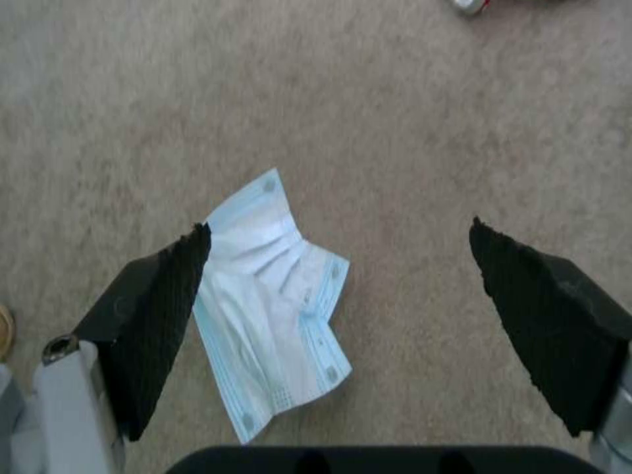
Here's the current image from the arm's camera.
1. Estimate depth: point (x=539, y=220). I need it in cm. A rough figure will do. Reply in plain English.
Looking through the camera, point (x=539, y=220) is about 22 cm away.
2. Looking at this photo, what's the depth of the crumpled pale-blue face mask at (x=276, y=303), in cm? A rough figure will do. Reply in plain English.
The crumpled pale-blue face mask at (x=276, y=303) is at a depth of 19 cm.
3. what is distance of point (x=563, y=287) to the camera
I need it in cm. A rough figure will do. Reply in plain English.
The camera depth at point (x=563, y=287) is 8 cm.
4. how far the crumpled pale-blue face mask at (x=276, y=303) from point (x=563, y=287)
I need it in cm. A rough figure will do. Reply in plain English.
The actual distance between the crumpled pale-blue face mask at (x=276, y=303) and point (x=563, y=287) is close to 14 cm.
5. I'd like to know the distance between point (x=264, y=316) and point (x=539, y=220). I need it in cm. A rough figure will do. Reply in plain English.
Point (x=264, y=316) and point (x=539, y=220) are 19 cm apart.
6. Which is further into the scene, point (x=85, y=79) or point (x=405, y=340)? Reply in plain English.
Given point (x=85, y=79) and point (x=405, y=340), the farther one from the lens is point (x=85, y=79).
